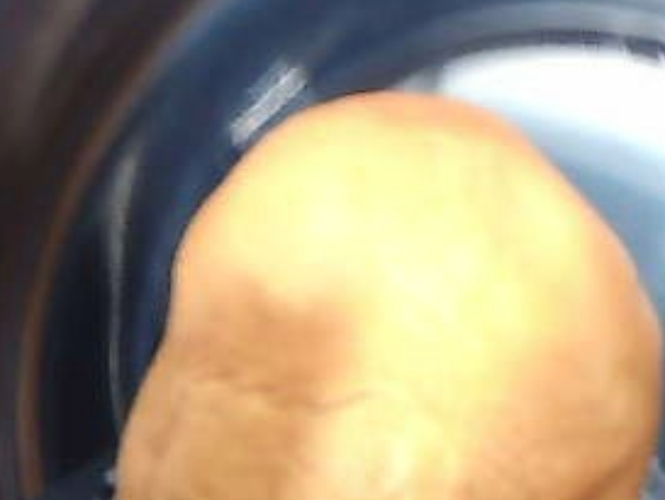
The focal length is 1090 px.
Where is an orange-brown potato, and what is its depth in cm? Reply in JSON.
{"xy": [390, 437], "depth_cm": 8.5}
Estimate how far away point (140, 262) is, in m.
0.170
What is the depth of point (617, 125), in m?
0.175
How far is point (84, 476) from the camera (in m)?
0.104
